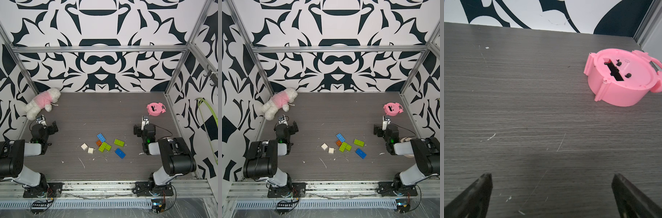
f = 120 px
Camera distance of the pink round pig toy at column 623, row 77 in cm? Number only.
18.8
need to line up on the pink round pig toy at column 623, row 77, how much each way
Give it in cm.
right 9.5 and up 4.5
